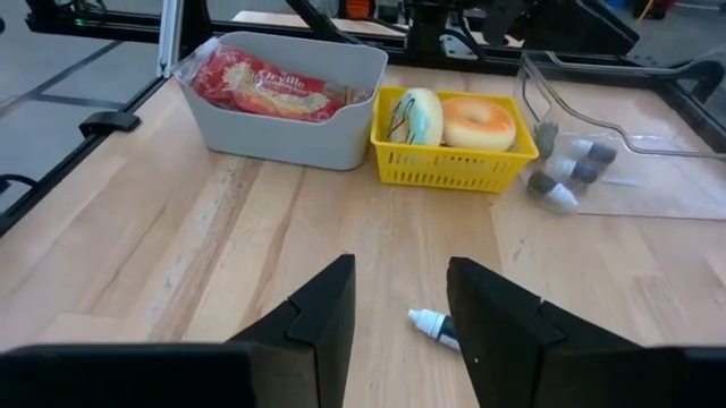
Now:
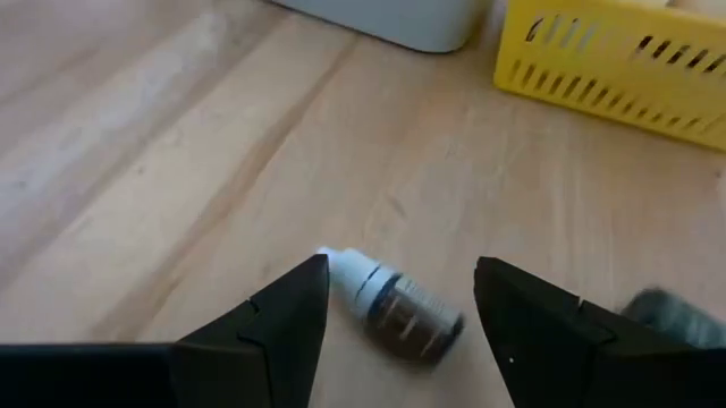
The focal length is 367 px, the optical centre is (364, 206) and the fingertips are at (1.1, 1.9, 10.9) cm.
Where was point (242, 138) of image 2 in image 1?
[264, 240]
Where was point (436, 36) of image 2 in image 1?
[346, 161]
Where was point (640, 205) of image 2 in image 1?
[456, 228]
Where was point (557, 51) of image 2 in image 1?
[404, 165]
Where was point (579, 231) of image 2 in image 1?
[430, 248]
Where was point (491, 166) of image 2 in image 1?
[387, 224]
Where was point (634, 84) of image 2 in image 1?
[442, 172]
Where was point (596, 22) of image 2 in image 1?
[414, 153]
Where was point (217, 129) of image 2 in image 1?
[250, 238]
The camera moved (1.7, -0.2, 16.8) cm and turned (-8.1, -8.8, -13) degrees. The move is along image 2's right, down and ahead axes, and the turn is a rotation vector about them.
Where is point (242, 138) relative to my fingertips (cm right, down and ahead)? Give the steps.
In image 1: (264, 240)
Lens distortion: small
Without the rotation = (264, 240) rotated by (8.1, 8.8, 13) degrees = (323, 172)
Disparity in x = 323 - 242 = 81 px
Pixels from centre = 323 - 364 = -41 px
Depth = (focal length × move right - pixels from centre × move ahead) / disparity = (367 × 1.7 - (-41) × 16.8) / 81 = (623.9 - (-688.8)) / 81 = 1312.7 / 81 = 16.2 cm
Right of the camera = (x - centre x) × depth / focal length = (242 - 364) × 16.2 / 367 = -5.4 cm
Down from the camera = (y - centre y) × depth / focal length = (138 - 206) × 16.2 / 367 = -3.0 cm
From the fingertips = (right, down, depth) - fingertips = (-5.4, -3.0, 16.2) - (1.1, 1.9, 10.9) = (-6.5, -4.9, 5.3) cm
Between the fingers? no
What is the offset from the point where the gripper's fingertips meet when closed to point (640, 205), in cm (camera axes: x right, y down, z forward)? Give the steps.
In image 1: (456, 228)
Lens distortion: small
Without the rotation = (456, 228) rotated by (8.1, 8.8, 13) degrees = (516, 204)
Disparity in x = 516 - 640 = -124 px
Pixels from centre = 516 - 364 = 152 px
Depth = (focal length × move right - pixels from centre × move ahead) / disparity = (367 × 1.7 - 152 × 16.8) / (-124) = (623.9 - 2553.6) / (-124) = -1929.7 / (-124) = 15.6 cm
Right of the camera ≈ 11.9 cm
Down from the camera ≈ 0.0 cm
From the fingertips = (right, down, depth) - fingertips = (11.9, 0.0, 15.6) - (1.1, 1.9, 10.9) = (10.8, -1.9, 4.7) cm
Between the fingers? no
